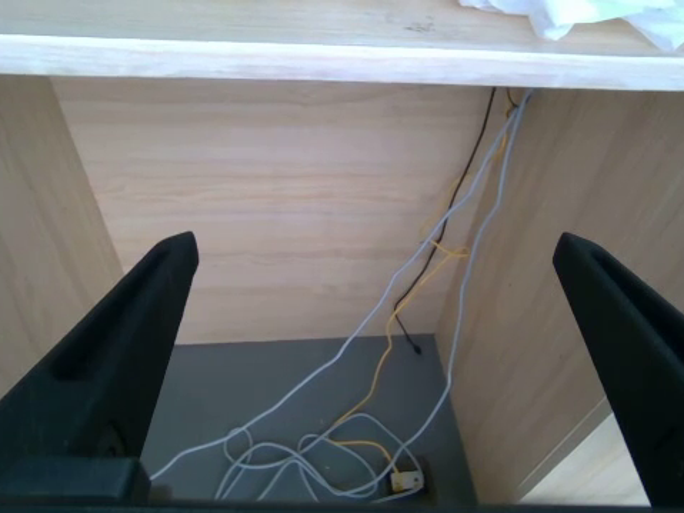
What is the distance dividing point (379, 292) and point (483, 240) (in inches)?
11.37

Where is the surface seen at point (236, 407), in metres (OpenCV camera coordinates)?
(-0.242, 0.352, 1.103)

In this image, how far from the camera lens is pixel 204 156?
0.842 meters

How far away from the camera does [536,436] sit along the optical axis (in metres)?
0.776

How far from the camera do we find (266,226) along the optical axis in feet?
3.154

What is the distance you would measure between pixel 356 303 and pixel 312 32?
37.29 inches

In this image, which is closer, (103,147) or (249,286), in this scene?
(103,147)

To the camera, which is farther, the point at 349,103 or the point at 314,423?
the point at 314,423

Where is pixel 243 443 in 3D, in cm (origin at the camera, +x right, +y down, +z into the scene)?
(-21.5, 41.4, 105.0)

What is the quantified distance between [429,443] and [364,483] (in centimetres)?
17.1

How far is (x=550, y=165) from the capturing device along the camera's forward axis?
719mm

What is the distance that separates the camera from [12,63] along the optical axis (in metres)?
0.221

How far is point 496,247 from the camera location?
898 millimetres

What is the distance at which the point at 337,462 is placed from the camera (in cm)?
103.4

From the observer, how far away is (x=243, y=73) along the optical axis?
0.231m

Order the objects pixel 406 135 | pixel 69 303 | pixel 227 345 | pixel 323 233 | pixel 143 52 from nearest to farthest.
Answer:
pixel 143 52 < pixel 69 303 < pixel 406 135 < pixel 323 233 < pixel 227 345

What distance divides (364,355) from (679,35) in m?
1.029

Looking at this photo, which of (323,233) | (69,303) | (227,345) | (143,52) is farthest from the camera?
(227,345)

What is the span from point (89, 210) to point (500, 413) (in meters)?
0.831

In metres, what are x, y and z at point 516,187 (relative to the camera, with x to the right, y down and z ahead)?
(0.296, -0.114, 0.819)

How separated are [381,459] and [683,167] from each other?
0.810 m

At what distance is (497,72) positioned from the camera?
0.242 m

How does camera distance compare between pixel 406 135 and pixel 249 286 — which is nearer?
pixel 406 135
